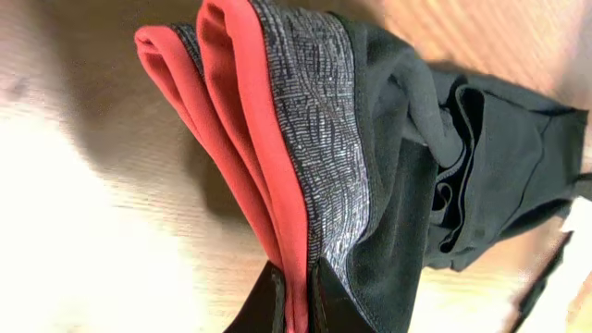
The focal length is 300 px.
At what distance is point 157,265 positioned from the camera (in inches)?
6.18

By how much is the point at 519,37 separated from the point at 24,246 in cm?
37.0

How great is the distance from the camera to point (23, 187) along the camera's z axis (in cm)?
11.8

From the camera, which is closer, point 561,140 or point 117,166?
point 117,166

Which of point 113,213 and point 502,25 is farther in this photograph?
point 502,25

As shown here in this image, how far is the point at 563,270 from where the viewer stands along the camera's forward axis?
53.6 centimetres

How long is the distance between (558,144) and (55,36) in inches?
18.07

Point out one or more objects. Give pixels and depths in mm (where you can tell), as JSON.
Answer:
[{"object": "wooden table", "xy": [93, 241], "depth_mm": 138}, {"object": "black trousers", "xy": [499, 157], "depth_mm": 292}, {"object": "grey waistband", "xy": [319, 130]}]

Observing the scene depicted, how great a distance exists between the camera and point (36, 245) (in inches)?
4.98

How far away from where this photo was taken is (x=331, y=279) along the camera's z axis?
0.078 meters

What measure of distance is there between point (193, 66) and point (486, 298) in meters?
0.490

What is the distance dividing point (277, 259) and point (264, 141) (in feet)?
0.113

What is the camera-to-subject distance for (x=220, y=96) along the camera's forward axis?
9.3cm

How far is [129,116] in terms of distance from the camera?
0.425 feet

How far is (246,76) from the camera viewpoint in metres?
0.086

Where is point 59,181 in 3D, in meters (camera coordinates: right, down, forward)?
(-0.099, 0.006, 0.124)

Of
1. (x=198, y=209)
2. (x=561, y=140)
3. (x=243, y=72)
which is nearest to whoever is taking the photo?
(x=243, y=72)

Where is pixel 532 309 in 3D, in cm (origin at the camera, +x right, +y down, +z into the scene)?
(40.8, 24.8, 51.8)
